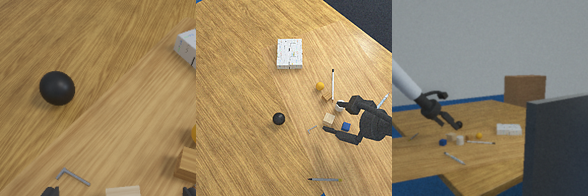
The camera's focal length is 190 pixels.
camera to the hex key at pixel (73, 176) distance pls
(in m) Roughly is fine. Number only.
0.19
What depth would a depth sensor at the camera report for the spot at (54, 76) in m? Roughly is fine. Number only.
0.24
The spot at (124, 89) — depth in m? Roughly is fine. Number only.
0.28
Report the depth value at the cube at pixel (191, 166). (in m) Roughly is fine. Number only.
0.17
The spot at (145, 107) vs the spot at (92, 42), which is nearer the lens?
spot at (145, 107)
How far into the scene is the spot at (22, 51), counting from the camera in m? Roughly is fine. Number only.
0.35
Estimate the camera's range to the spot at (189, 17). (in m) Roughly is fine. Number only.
0.40
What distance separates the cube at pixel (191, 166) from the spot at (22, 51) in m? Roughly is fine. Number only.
0.31
